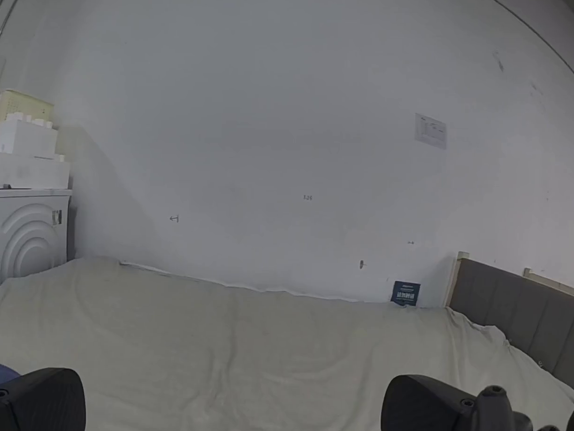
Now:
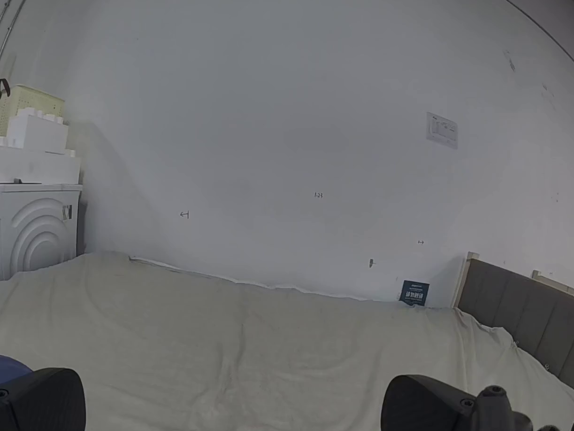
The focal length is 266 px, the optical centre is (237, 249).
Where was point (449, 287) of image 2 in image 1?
[441, 287]
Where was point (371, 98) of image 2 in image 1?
[360, 101]
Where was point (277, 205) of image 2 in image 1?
[266, 208]
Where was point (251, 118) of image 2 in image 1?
[240, 122]
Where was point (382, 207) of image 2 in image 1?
[372, 209]
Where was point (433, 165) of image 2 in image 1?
[423, 166]
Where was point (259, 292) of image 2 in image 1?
[249, 295]
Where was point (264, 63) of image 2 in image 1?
[253, 66]
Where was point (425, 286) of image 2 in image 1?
[417, 287]
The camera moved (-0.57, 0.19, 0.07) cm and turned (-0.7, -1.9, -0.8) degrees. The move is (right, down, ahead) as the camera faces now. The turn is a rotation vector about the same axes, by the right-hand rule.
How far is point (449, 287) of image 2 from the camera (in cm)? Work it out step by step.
Match in image 1: (441, 287)
Lens distortion: too large to triangulate
Depth ≈ 121.0 cm
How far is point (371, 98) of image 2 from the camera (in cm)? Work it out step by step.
Match in image 1: (360, 101)
Lens distortion: too large to triangulate
Depth ≈ 111.9 cm
